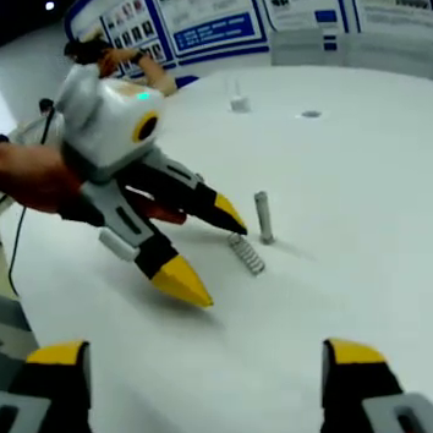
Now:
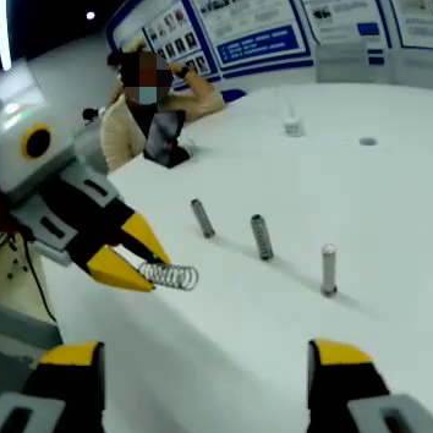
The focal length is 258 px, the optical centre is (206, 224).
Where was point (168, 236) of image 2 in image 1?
hidden
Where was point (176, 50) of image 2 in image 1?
[133, 39]
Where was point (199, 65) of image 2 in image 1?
[155, 53]
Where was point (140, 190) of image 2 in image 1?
hidden
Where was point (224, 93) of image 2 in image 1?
[178, 79]
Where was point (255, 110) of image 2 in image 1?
[206, 92]
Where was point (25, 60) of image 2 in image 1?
out of view
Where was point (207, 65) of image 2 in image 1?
[163, 52]
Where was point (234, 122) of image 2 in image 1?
[185, 103]
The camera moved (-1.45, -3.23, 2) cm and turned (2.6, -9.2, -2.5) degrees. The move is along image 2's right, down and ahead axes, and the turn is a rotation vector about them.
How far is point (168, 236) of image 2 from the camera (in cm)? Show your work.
Same point in image 1: hidden, so can't triangulate
Depth by eye ≈ 39.0 cm
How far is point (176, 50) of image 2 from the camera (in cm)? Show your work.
Same point in image 1: (133, 39)
Lens distortion: too large to triangulate
Depth by eye ≈ 278.7 cm
